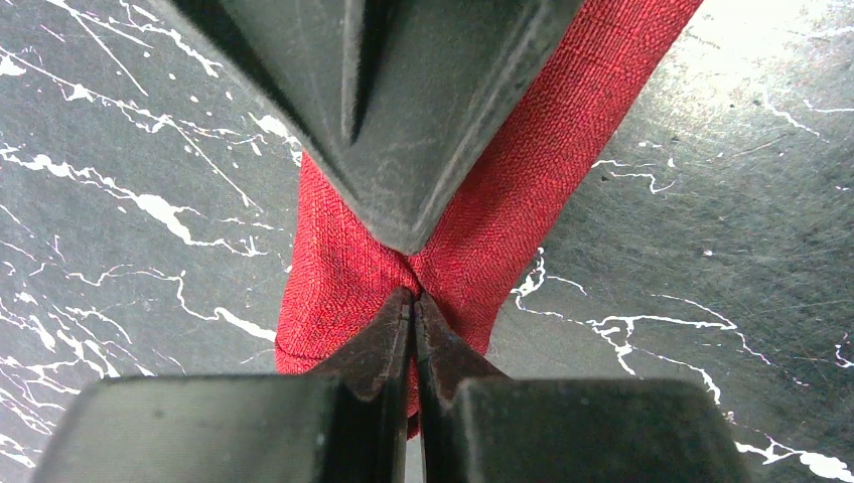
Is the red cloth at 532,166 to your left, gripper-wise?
no

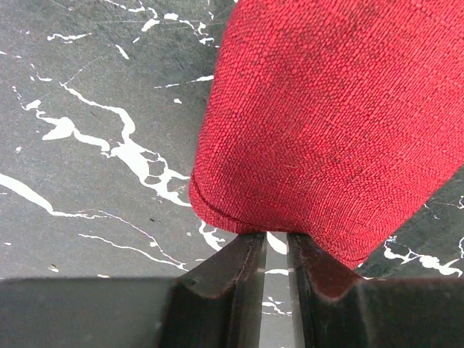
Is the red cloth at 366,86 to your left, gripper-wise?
no

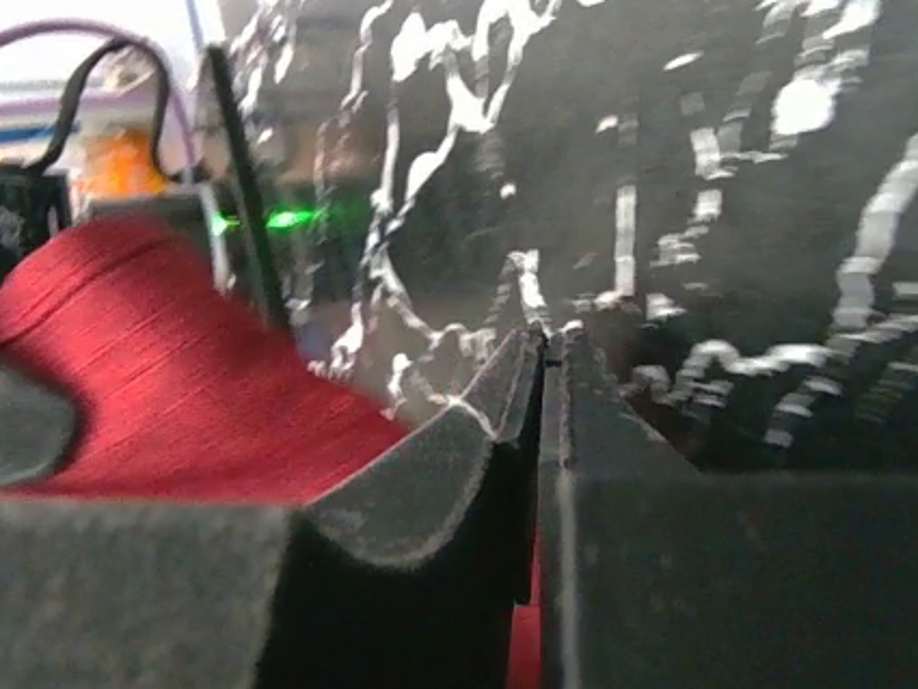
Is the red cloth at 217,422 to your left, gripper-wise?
yes

